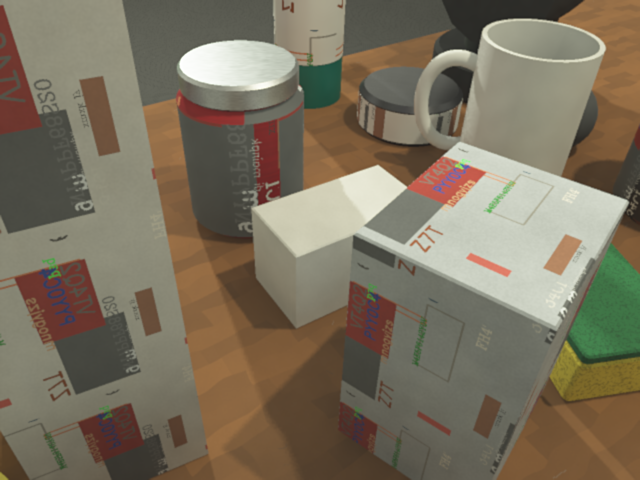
The jar @ <240, 130> is approximately 0.07 m in width.
In the real world, the longest dimension of the jar @ <240, 130> is about 0.12 m.
As for the mug and the box @ <465, 310>, the farther away is the mug.
In this photo, of the jar @ <240, 130> and the can, the one closer to the camera is the jar.
